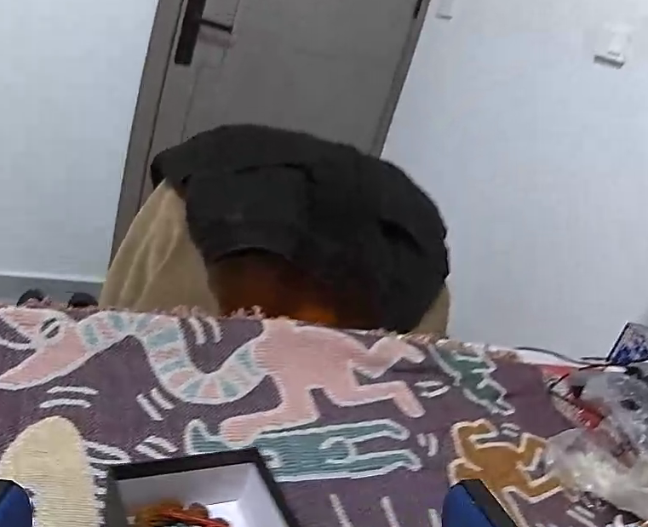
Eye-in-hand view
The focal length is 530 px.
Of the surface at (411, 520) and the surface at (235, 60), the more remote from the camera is the surface at (235, 60).
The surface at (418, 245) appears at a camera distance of 832 millimeters.
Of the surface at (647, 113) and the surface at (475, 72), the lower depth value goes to the surface at (647, 113).
